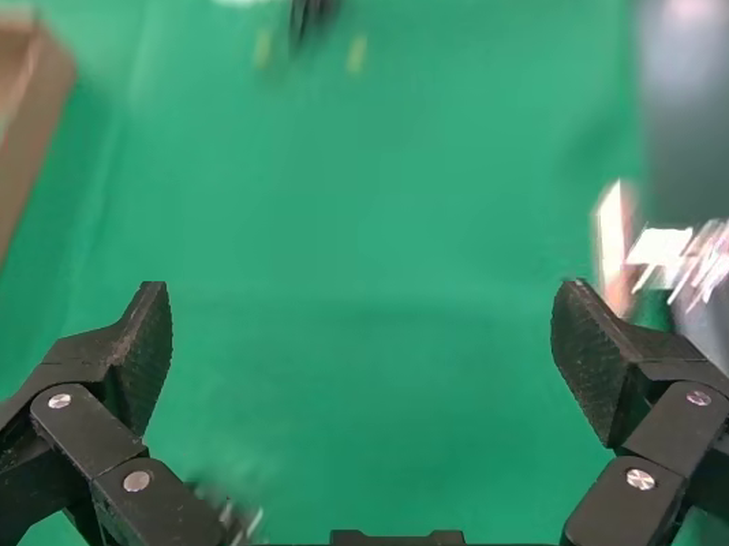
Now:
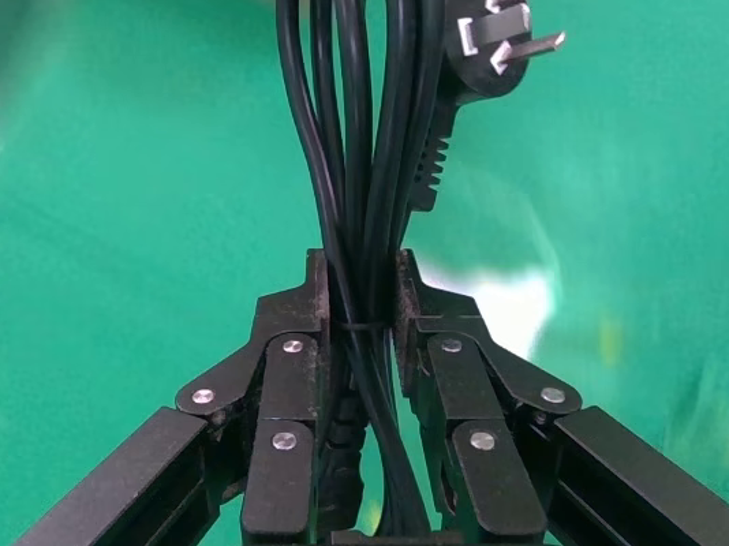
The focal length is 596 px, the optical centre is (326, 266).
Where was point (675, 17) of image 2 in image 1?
[270, 338]
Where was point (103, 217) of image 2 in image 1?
out of view
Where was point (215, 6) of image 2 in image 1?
out of view
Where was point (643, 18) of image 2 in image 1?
[246, 344]
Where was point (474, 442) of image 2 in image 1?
on the gripper
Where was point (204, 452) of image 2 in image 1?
on the gripper
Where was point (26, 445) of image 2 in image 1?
out of view
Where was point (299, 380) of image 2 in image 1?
on the gripper
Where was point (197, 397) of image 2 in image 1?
on the gripper
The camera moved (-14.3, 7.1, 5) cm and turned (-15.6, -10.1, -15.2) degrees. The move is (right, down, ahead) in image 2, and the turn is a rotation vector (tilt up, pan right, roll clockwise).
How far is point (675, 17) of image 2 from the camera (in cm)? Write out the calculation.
In image 1: (270, 338)
Lens distortion: small
Corrected for the turn = (270, 338) rotated by (15.6, 10.1, 15.2) degrees = (379, 173)
Shift in x = 379 - 675 = -296 px
Pixels from centre = 379 - 326 = 53 px
Depth = (focal length * move right - pixels from centre * move ahead) / shift = (596 * (-14.3) - 53 * 5) / (-296) = (-8522.8 - 265) / (-296) = -8787.8 / (-296) = 29.7 cm
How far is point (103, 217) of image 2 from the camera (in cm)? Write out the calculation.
In image 1: out of view, so can't triangulate
Depth ~ 34.9 cm
